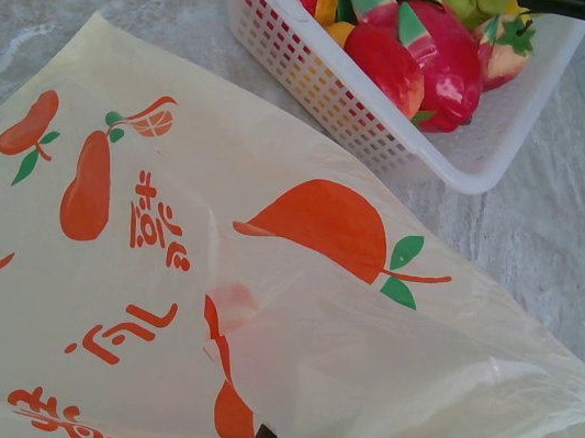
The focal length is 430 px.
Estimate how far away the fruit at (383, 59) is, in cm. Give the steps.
Physical size ≈ 6.8 cm
Opposite edges: (354, 28), (421, 99)
Size in the image = sqrt((421 - 354)^2 + (99 - 28)^2) = 98 px
Distance = focal length * physical size / size in the image = 430 * 6.8 / 98 = 29.8 cm
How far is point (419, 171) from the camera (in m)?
0.290
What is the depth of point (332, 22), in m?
0.346
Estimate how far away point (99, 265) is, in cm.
24.4
